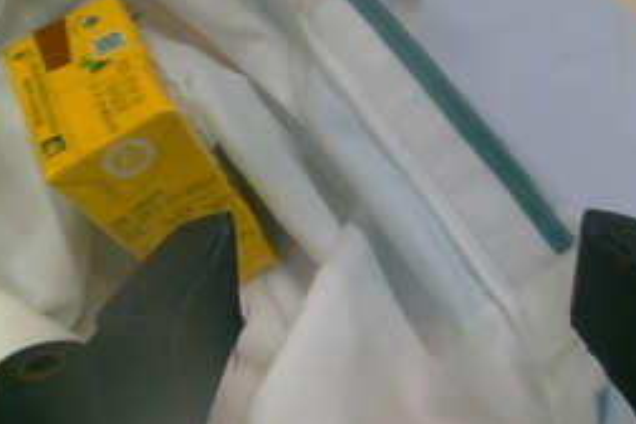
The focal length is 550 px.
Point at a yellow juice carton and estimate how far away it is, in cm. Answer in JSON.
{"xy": [124, 157], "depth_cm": 15.5}
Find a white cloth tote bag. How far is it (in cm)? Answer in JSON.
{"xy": [412, 400], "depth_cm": 18.4}
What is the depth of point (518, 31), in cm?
34.3
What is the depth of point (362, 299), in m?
0.196
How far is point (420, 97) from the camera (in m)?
0.195
